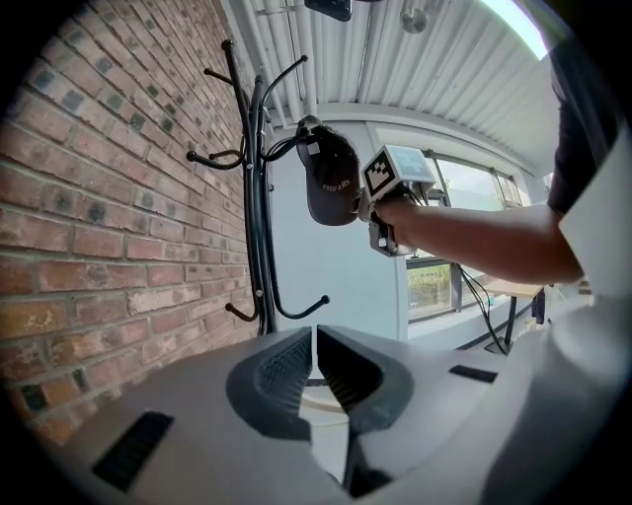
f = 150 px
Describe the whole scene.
A dark cap hangs on a black coat rack next to a brick wall. A person's arm reaches in from the right, holding a device with a black-and-white marker on it. Behind them are a pale wall, windows and a white ridged ceiling, and the gripper's jaws are in the foreground.
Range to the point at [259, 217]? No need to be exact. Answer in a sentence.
The point at [259, 217] lies at roughly 0.3 meters from the camera.
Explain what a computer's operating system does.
It manages the computer's hardware and lets other programs run.
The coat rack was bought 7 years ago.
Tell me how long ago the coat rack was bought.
7 years ago
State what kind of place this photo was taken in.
It was taken indoors, in a bright room with windows.
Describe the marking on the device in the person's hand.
A black-and-white square-patterned marker
